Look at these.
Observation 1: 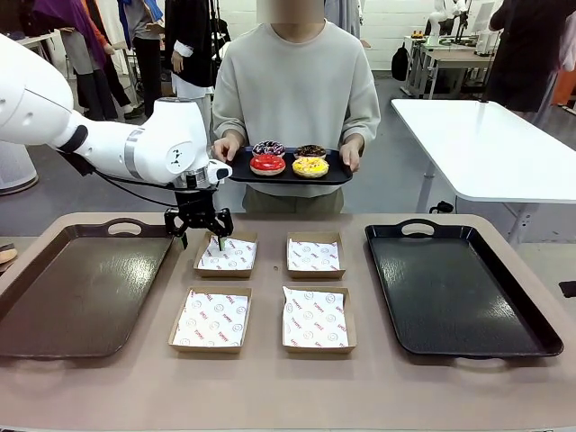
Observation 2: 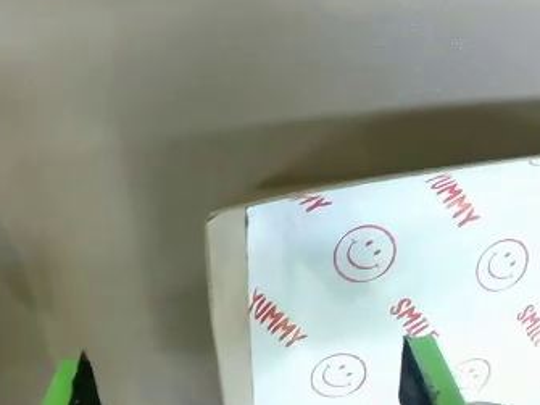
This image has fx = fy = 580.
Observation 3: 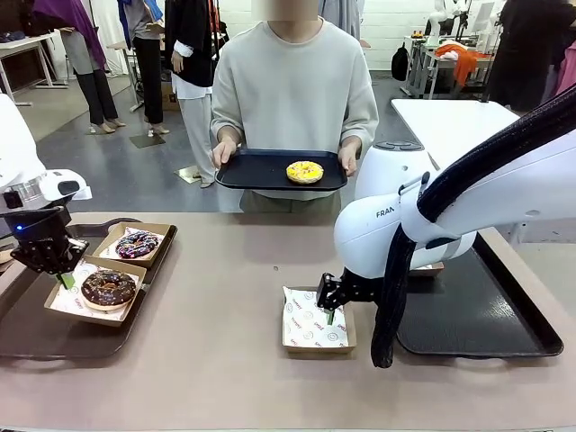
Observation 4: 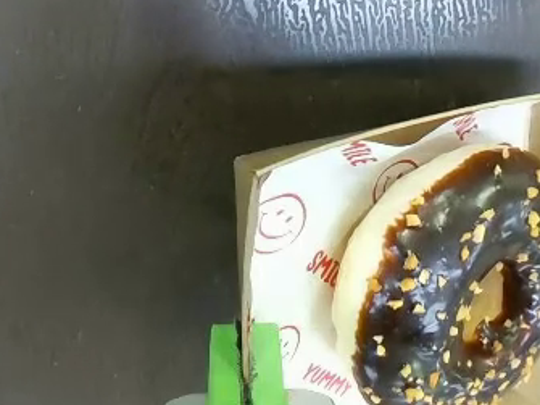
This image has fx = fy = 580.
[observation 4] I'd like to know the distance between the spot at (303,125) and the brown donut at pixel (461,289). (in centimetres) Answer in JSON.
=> {"value_cm": 8.0}
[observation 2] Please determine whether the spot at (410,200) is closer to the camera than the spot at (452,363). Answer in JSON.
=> {"value": true}
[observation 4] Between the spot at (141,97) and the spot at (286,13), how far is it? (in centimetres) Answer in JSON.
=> {"value_cm": 5.6}
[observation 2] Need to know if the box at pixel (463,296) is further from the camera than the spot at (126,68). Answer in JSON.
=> {"value": true}
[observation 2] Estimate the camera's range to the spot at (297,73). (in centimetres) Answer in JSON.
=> {"value_cm": 14.6}
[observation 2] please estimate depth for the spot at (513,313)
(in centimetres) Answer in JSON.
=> {"value_cm": 18.3}
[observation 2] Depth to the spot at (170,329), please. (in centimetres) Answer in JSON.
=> {"value_cm": 17.1}
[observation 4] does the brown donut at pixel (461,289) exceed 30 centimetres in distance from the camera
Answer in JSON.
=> {"value": false}
